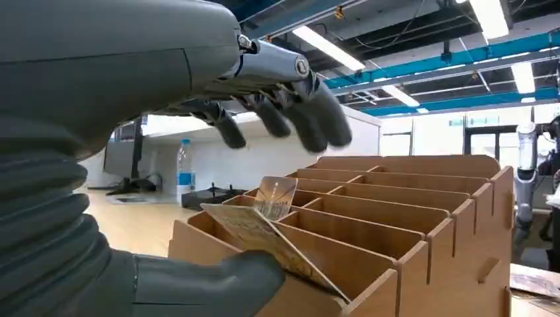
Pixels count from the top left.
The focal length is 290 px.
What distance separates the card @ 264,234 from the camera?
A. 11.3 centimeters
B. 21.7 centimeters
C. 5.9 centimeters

A

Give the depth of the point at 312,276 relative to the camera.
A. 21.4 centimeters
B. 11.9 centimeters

B

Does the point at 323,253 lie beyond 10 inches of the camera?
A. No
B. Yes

A

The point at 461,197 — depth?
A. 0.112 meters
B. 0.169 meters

B

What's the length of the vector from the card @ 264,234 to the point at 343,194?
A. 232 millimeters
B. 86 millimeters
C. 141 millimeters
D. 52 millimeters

C

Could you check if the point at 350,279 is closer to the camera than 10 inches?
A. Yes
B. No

A

